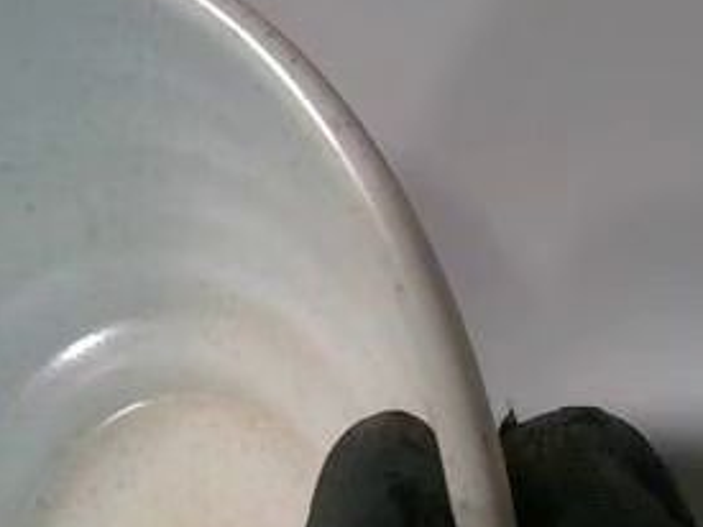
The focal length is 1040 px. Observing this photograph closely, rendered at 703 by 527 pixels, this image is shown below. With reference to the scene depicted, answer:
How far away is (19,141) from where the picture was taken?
0.142 m

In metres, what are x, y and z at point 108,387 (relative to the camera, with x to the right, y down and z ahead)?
(-0.035, 0.018, 0.152)

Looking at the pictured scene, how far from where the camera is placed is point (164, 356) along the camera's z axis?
0.479 ft

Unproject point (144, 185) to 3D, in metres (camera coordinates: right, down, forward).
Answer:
(-0.026, -0.010, 0.135)

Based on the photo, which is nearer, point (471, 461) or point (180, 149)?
point (471, 461)

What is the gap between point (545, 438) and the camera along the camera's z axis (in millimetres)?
79

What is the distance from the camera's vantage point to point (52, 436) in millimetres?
158

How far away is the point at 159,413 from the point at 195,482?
0.041 ft

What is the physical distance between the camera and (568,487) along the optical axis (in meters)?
0.073

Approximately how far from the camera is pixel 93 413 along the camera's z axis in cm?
15.4

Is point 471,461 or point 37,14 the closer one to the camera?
point 471,461

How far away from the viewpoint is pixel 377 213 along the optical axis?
80mm

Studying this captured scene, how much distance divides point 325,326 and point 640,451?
4.9cm

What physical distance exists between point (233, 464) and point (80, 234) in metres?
0.039

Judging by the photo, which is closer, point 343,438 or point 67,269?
point 343,438

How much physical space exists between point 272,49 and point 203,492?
0.071 m

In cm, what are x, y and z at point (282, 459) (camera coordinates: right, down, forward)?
(-0.9, 2.5, 13.2)

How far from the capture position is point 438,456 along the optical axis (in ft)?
0.247

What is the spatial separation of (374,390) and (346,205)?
0.035m

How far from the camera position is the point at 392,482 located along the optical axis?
7.3 cm

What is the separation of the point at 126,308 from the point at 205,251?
0.068 feet
